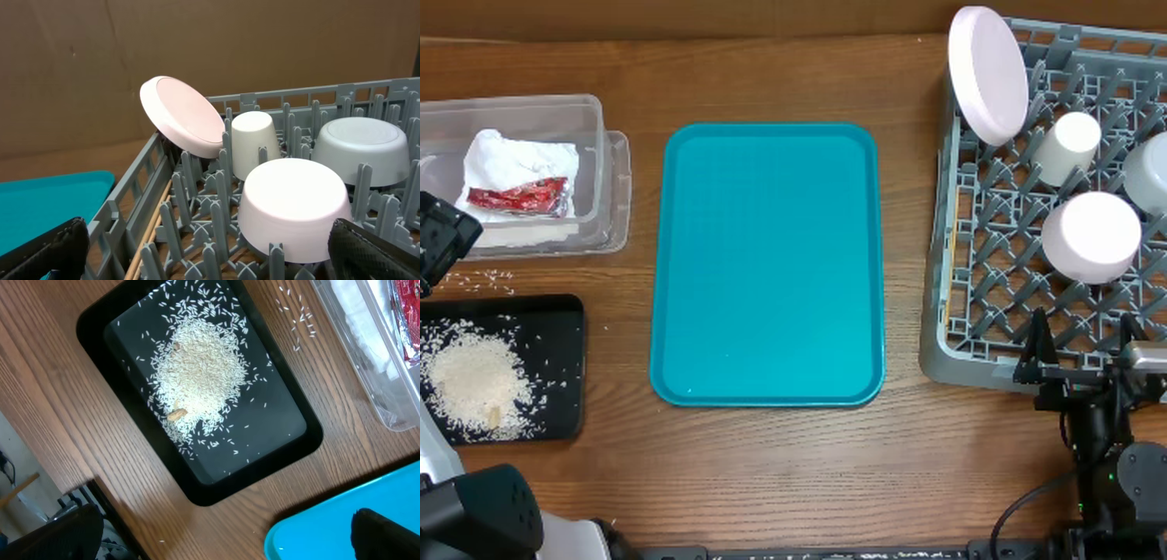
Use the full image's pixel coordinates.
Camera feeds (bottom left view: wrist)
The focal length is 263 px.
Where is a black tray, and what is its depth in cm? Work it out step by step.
Location: (283, 441)
Edge pixels: (130, 415), (270, 337)
Apparent span = √((270 − 130)² + (415 − 337)²) = 160 px
Physical span ≈ 20.7 cm
Depth = focal length × physical span / apparent span = 263 × 20.7 / 160 = 34.0 cm
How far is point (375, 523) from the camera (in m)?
0.082
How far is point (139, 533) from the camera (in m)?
0.398
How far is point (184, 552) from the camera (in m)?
0.402
